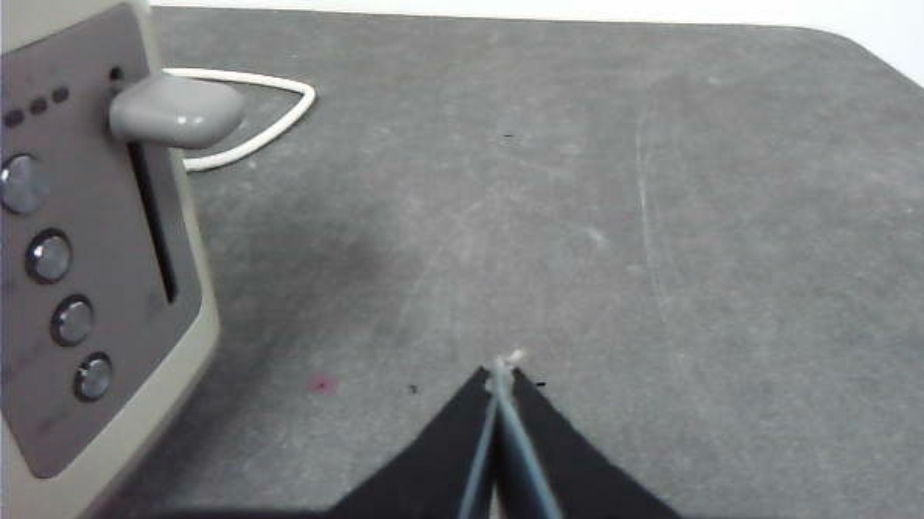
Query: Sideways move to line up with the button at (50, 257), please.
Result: 0.116 m to the left
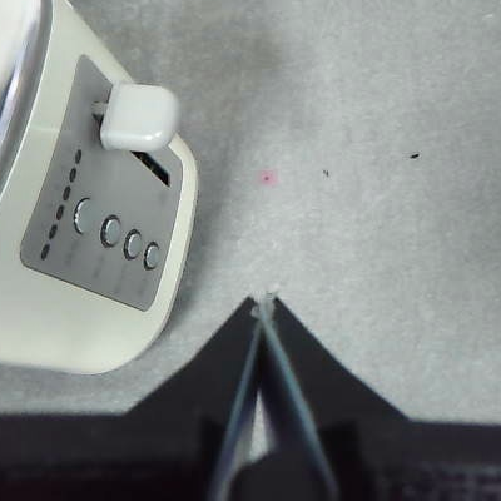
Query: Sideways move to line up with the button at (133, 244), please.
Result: 0.064 m to the left
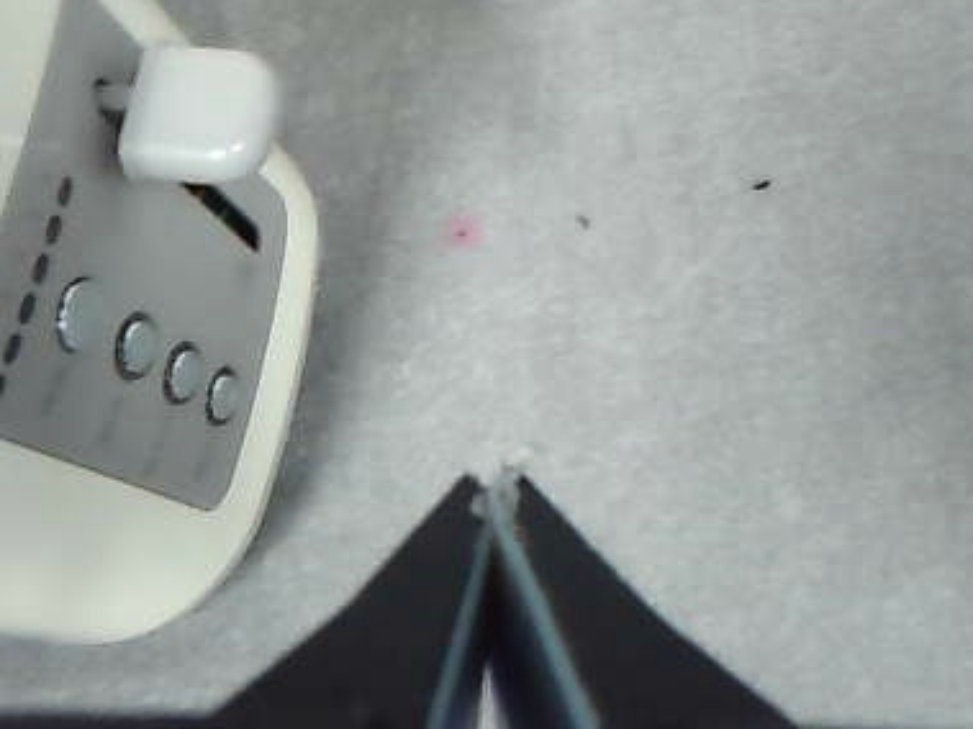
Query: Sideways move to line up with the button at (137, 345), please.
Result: 0.078 m to the left
